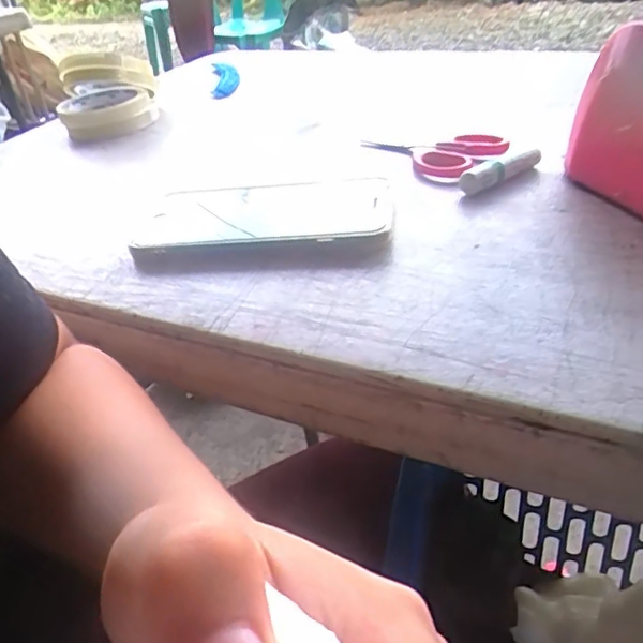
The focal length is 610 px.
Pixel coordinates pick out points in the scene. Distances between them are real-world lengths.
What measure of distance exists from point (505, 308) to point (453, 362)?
0.153 ft

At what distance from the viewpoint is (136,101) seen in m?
0.591

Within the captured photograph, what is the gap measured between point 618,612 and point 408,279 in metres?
0.243

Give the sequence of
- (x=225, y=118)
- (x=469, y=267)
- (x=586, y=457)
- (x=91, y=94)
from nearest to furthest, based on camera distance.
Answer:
(x=586, y=457), (x=469, y=267), (x=91, y=94), (x=225, y=118)

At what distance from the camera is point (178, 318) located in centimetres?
31.7

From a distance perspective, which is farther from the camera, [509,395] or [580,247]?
[580,247]

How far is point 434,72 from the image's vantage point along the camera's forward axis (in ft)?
2.810

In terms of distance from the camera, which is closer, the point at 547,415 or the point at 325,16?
the point at 547,415

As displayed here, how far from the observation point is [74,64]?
22.43 inches

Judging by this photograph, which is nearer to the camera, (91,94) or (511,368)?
(511,368)

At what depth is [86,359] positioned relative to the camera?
0.302m

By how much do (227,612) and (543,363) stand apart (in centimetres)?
20.0

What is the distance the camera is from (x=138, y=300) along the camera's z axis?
333 millimetres

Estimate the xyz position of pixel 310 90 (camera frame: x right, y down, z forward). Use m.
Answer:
(-0.015, -0.315, 0.827)

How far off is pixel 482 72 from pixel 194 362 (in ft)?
2.220

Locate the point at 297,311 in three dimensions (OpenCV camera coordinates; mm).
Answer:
(-12, -5, 306)

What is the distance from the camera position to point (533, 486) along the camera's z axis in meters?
0.258

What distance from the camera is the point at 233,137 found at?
38.89 inches

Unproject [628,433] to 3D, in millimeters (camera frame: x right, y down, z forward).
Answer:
(116, 42, 228)

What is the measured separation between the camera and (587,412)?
0.778 feet

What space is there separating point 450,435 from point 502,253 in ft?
0.389

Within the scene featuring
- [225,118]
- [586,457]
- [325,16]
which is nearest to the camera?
[586,457]

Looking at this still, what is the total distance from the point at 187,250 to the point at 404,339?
5.75 inches
